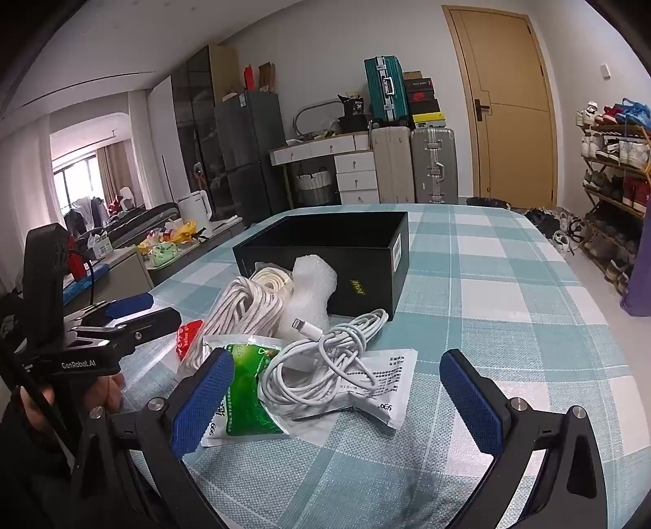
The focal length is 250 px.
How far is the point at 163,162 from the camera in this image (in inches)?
99.71

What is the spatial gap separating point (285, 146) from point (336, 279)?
7.412 ft

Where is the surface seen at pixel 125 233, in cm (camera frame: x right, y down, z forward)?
(-155.0, -35.5, 131.3)

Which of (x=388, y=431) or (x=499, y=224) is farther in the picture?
(x=499, y=224)

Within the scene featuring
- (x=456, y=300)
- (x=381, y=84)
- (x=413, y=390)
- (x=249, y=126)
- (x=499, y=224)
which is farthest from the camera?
(x=249, y=126)

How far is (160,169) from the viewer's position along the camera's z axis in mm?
2617

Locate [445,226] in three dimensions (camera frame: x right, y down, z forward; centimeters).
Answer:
(20.5, -10.5, 43.7)

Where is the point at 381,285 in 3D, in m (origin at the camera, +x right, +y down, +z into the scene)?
(0.038, 0.003, 0.215)

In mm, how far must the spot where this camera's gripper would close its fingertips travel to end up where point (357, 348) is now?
50

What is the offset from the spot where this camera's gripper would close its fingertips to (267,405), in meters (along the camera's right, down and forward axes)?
(-0.045, 0.041, 0.010)

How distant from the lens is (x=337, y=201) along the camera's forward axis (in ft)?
7.327

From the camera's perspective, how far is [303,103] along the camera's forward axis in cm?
206.9

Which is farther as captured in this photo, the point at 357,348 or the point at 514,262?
the point at 514,262

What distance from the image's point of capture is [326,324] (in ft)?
0.668

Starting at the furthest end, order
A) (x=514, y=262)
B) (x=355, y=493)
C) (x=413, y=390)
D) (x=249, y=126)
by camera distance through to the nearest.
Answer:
(x=249, y=126) > (x=514, y=262) > (x=413, y=390) > (x=355, y=493)

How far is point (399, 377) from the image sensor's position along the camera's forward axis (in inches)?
5.99

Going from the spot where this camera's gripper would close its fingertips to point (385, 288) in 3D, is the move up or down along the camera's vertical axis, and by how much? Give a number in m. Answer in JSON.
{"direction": "up", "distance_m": 0.031}

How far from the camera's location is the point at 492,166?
5.954ft

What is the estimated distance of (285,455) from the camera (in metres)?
0.127

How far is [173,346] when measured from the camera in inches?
9.19

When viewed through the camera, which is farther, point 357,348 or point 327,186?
point 327,186

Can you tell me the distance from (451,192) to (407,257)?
1737 millimetres

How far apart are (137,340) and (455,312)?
0.269 metres

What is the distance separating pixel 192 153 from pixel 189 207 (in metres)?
2.054

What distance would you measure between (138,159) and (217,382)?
3.999 m

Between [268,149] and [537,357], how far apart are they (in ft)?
8.482

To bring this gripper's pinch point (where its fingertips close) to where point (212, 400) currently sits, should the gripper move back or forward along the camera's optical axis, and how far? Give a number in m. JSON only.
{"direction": "back", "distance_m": 0.047}
